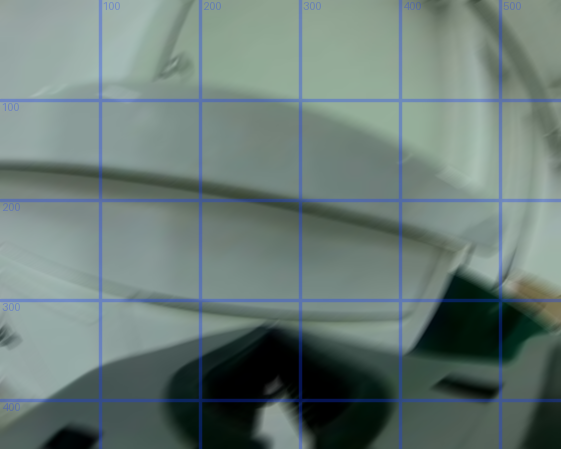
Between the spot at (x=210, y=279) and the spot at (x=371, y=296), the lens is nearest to the spot at (x=210, y=279).
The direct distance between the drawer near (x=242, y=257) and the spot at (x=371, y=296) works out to 12.1 centimeters.
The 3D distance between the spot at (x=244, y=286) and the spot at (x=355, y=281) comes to 9.3 centimeters.
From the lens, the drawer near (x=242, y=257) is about 13.2 centimeters away.
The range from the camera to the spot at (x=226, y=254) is 13.0 centimeters.
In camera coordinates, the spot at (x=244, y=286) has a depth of 13.6 centimeters.
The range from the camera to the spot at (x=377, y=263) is 14.9 centimeters.
